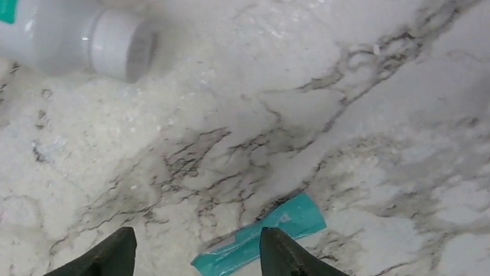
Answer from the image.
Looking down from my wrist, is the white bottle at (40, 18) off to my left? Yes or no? Yes.
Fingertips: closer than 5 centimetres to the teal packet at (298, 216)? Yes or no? No.
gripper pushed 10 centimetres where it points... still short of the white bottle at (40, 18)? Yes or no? No.
